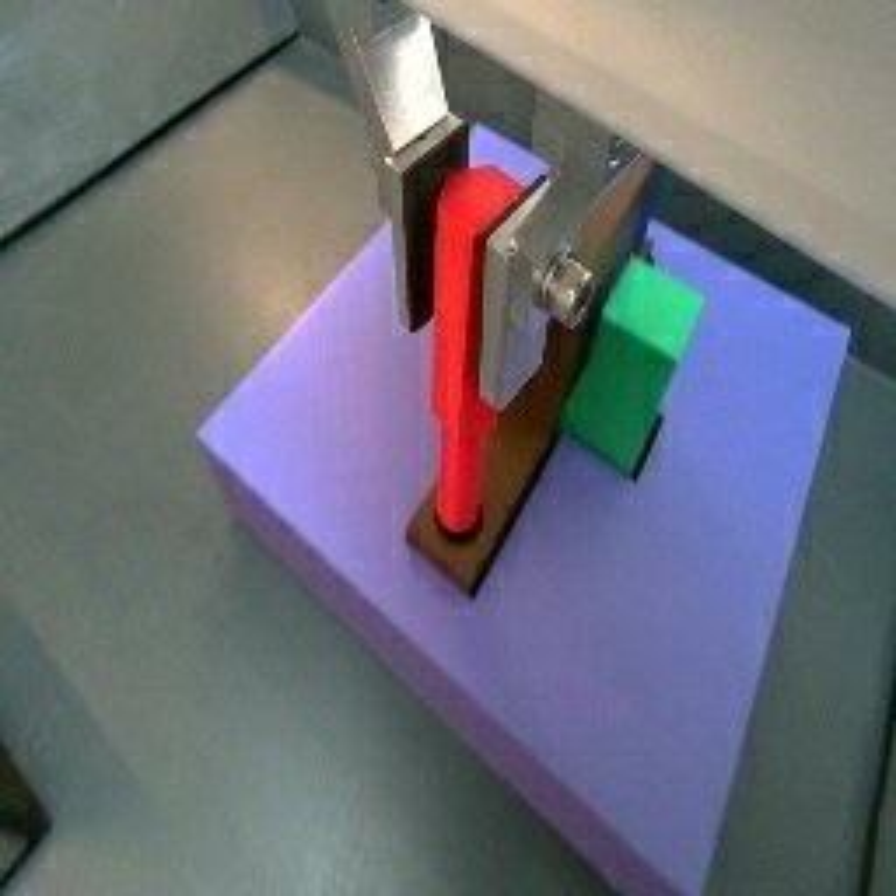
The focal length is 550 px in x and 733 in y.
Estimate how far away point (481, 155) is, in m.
0.334
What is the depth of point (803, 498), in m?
0.233
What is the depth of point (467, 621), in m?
0.206
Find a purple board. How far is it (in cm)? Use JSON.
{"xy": [607, 663], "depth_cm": 20.1}
